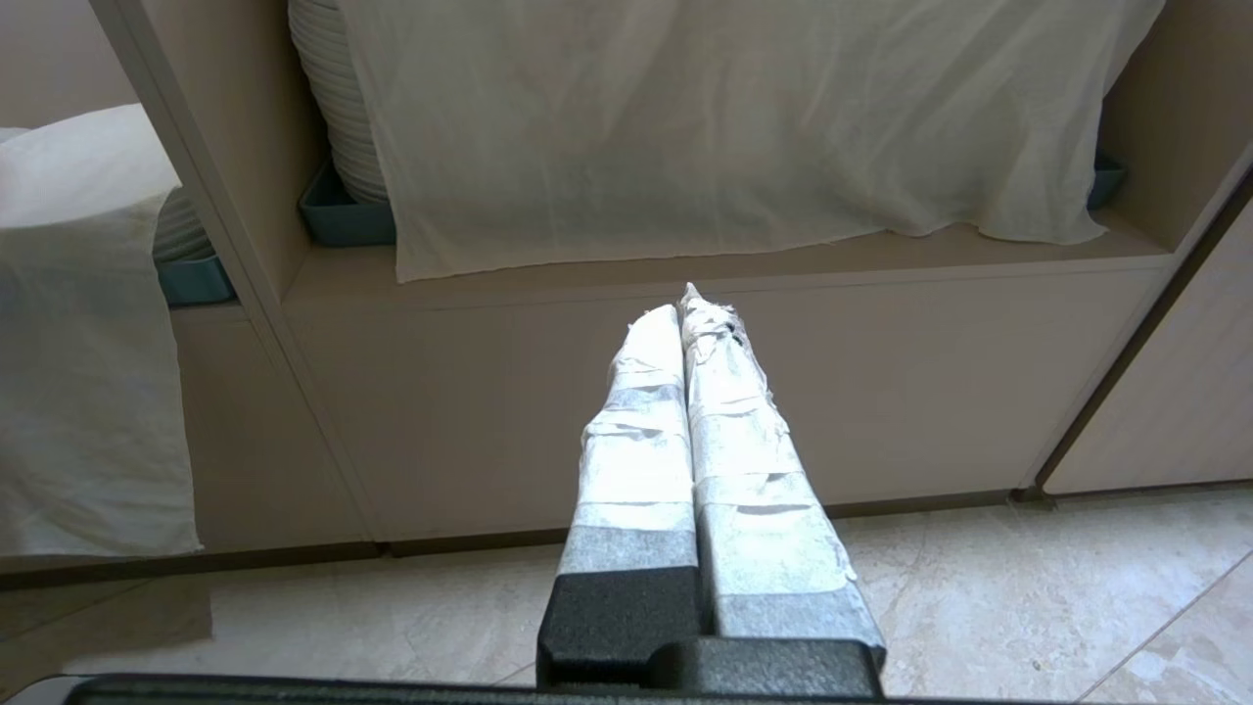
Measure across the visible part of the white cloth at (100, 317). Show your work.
Real size ≈ 44.3 cm
Edges: (100, 111), (100, 555)
Apparent size = 555 - 111 = 444 px
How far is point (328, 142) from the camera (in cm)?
64.7
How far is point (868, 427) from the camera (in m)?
0.698
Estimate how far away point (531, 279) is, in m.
0.553
